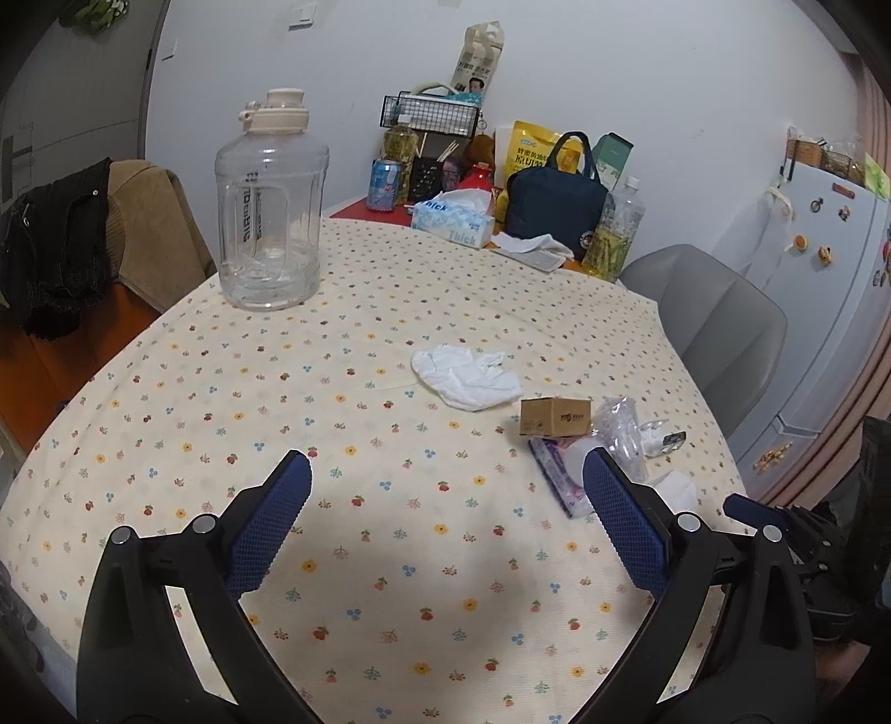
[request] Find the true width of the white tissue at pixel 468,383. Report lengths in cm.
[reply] About 8.8 centimeters
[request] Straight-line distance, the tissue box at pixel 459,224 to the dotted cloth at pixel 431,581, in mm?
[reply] About 545 millimeters
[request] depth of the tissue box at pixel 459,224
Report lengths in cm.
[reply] About 57.1 centimeters
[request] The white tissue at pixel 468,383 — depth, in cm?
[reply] About 27.3 centimeters
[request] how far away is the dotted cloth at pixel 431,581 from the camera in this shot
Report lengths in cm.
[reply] About 15.9 centimeters
